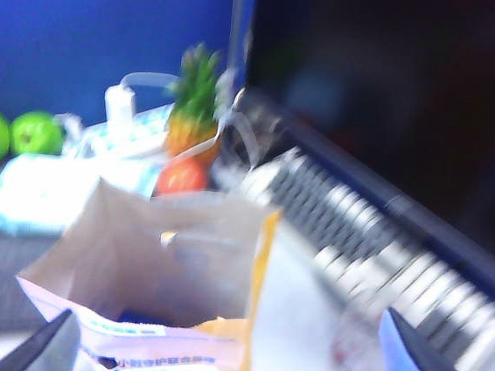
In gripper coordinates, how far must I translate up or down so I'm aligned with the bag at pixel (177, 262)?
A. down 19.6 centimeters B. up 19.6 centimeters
A
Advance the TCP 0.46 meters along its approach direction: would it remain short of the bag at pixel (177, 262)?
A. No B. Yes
A
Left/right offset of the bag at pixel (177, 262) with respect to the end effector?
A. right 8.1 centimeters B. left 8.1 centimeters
B
